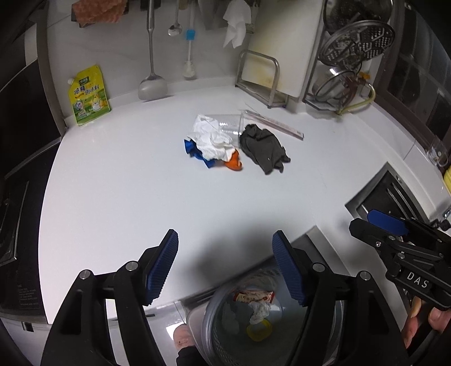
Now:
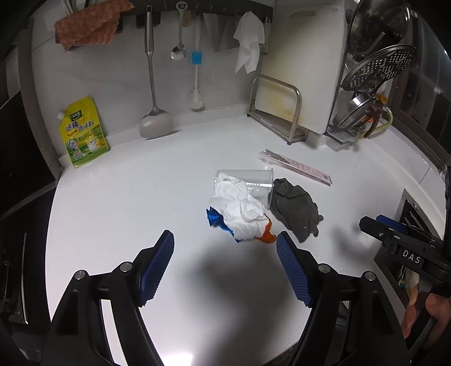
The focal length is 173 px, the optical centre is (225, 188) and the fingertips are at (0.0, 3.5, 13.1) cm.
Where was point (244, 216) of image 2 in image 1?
[213, 142]
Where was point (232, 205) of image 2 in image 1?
[205, 136]
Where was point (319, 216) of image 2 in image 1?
[285, 156]
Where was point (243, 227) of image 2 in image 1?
[212, 150]
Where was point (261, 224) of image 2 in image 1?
[228, 151]
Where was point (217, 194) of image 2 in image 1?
[194, 130]
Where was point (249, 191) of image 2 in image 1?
[221, 128]
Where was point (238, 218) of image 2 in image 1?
[209, 144]
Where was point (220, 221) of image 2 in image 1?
[194, 148]
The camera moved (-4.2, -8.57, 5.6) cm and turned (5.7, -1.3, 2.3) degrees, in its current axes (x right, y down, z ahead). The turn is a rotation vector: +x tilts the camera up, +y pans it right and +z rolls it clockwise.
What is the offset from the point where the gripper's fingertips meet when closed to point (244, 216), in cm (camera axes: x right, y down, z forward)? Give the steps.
Same point in image 1: (213, 142)
Lens distortion: small
With the camera's turn undone = (213, 142) rotated by (-5.7, 1.3, -2.3) degrees = (216, 160)
Disparity in y = 160 − 216 = -56 px
Pixels from centre = 160 − 188 = -28 px
Depth = (focal length × move down − pixels from centre × move ahead) ÷ disparity = (173 × (-8.57) − (-28) × 5.6) ÷ (-56) = (-1482.61 − (-156.8)) ÷ (-56) = -1325.81 ÷ (-56) = 23.7 cm
Right of the camera = (x − centre x) × depth ÷ focal length = (244 − 225) × 23.7 ÷ 173 = 2.6 cm
Down from the camera = (y − centre y) × depth ÷ focal length = (216 − 188) × 23.7 ÷ 173 = 3.8 cm
From the fingertips = (right, down, depth) − fingertips = (2.6, 3.8, 23.7) − (0.0, 3.5, 13.1) = (2.6, 0.3, 10.6) cm
Between the fingers? no
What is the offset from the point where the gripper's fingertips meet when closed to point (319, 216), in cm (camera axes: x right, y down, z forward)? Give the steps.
Same point in image 1: (285, 156)
Lens distortion: too large to triangulate
Depth ≈ 27.9 cm
Right of the camera ≈ 17.0 cm
Down from the camera ≈ 5.2 cm
From the fingertips = (right, down, depth) − fingertips = (17.0, 5.2, 27.9) − (0.0, 3.5, 13.1) = (17.0, 1.7, 14.8) cm
Between the fingers? no
